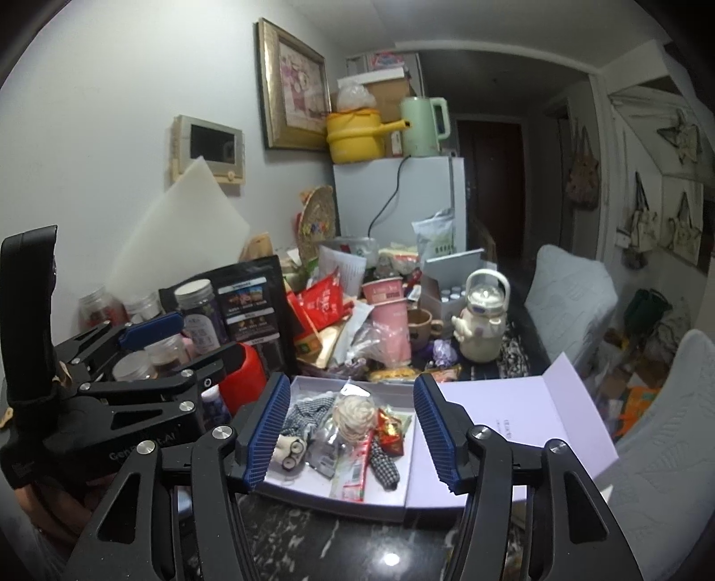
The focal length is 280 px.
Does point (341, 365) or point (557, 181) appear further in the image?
point (557, 181)

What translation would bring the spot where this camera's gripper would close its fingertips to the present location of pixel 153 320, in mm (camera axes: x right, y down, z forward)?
(-154, -24, 43)

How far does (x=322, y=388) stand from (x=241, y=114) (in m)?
0.740

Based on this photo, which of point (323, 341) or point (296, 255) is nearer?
point (323, 341)

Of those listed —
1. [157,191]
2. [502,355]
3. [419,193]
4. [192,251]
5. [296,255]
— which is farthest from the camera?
[419,193]

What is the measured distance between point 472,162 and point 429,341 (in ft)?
11.609

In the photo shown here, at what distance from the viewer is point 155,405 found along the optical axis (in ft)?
0.302

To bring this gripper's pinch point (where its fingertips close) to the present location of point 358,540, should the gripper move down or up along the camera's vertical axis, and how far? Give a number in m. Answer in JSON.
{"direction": "down", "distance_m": 0.262}

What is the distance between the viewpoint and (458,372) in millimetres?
480

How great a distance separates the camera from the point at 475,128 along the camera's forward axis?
2871 mm

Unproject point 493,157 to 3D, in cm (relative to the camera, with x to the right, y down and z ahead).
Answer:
(189.8, -197.7, 296.5)

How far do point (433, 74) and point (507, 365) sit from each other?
8.118ft

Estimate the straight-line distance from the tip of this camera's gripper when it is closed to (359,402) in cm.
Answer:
29.8

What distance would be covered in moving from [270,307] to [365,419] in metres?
0.245

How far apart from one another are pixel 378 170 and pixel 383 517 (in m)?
1.040

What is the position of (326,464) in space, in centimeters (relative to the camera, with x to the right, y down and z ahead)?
(-3.7, 23.6, 35.8)

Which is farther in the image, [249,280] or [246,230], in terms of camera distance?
[246,230]

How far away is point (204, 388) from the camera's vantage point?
127mm

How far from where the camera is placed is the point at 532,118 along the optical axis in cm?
230.3

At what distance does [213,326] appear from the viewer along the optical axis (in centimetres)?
36.7

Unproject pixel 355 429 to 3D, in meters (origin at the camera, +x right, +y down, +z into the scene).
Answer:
(0.004, 0.182, 0.373)

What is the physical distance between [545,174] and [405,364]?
3.333m

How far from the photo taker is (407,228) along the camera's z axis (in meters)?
1.023

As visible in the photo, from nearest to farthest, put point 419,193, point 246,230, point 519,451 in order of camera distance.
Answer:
point 519,451 < point 246,230 < point 419,193

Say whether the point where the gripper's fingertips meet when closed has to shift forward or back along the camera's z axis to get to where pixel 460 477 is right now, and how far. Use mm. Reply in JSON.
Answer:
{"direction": "back", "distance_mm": 65}

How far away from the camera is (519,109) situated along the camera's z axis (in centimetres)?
226.0

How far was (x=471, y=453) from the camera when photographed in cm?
7.3
